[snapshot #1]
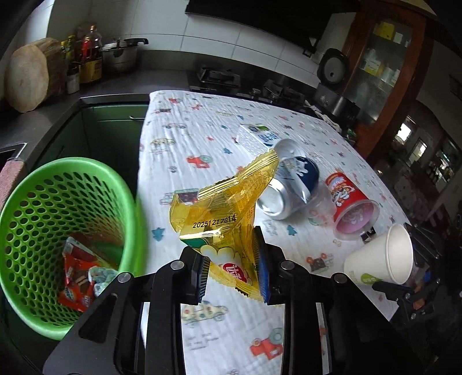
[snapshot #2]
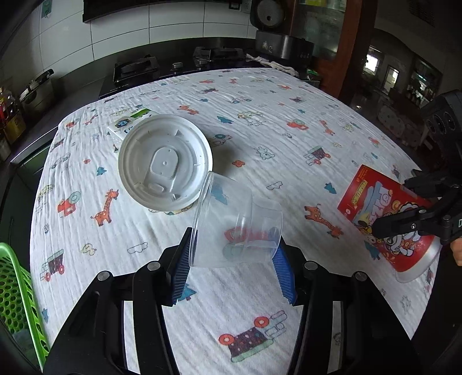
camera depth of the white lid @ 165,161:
17.0 centimetres
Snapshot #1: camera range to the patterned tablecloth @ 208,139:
35.9 centimetres
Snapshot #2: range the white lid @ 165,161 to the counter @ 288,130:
20.8 centimetres
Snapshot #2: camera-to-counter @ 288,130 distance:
28.0 centimetres
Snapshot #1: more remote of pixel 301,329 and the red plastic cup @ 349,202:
the red plastic cup @ 349,202
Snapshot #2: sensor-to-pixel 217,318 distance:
11.0 centimetres
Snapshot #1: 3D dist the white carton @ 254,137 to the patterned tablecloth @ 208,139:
9.6 centimetres
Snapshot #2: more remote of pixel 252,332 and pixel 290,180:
pixel 290,180
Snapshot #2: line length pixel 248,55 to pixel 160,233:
100.2 centimetres
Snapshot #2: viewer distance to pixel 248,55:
78.7 centimetres
